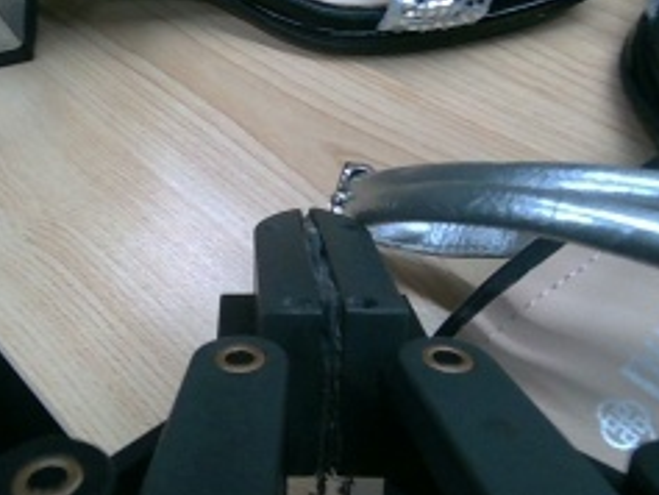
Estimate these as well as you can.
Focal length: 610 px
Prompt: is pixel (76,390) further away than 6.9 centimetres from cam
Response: Yes

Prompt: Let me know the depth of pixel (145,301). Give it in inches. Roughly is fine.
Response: About 6 inches

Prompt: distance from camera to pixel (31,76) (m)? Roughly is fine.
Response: About 0.19 metres

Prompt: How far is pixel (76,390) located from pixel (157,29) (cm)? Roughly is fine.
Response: About 13 centimetres

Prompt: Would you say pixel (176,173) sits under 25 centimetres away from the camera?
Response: Yes

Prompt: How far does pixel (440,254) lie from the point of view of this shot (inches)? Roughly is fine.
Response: About 6 inches

